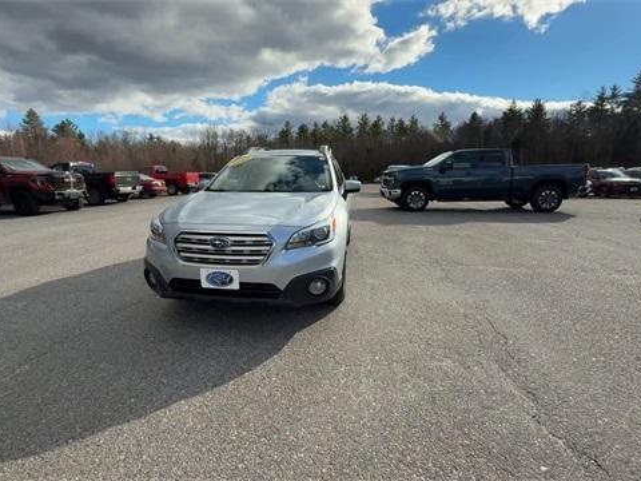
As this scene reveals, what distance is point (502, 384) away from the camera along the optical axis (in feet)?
9.30

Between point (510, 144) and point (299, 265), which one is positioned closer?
point (299, 265)

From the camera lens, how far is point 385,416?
245 cm

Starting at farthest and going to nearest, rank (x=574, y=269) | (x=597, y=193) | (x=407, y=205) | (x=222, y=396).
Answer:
(x=597, y=193) > (x=407, y=205) > (x=574, y=269) > (x=222, y=396)

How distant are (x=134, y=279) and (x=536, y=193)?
12178mm

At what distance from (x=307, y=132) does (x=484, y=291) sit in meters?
73.3

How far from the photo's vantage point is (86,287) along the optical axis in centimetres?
467

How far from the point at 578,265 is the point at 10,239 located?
10.5 m

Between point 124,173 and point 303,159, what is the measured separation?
1527 cm

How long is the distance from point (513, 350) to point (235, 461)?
2.43m

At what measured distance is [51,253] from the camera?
6.56 m

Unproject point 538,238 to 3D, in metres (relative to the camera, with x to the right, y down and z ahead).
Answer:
(4.43, -0.04, 8.42)

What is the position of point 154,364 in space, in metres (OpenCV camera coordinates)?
(-1.27, 0.94, 2.94)

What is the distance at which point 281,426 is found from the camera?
7.55 ft

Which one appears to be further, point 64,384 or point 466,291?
point 466,291

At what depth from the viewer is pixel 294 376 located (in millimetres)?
2851

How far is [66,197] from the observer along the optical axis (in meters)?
12.8

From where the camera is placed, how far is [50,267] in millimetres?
5589

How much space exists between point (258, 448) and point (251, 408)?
371 mm

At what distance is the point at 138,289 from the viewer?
15.2 feet

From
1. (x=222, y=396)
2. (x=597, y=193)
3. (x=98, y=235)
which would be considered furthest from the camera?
(x=597, y=193)

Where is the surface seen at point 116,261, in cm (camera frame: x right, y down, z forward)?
(-320, 32, 599)

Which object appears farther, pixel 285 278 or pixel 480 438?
pixel 285 278
